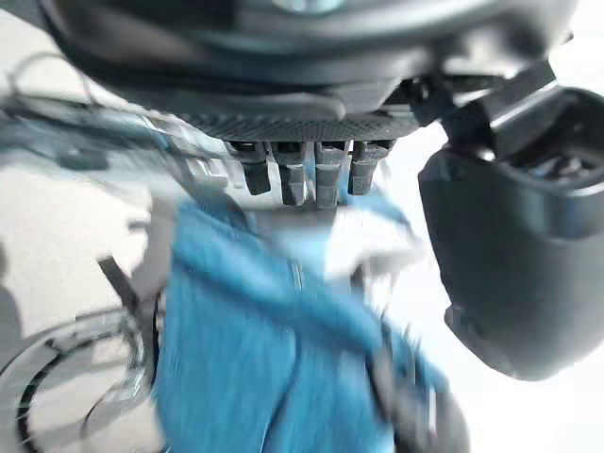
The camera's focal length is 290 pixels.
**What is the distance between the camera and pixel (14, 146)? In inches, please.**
About 10.0 in

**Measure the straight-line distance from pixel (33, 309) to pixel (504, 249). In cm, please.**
About 96.1 cm

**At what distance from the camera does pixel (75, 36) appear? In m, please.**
About 0.041 m

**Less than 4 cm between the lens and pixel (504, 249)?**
No

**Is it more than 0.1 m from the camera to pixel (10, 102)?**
Yes

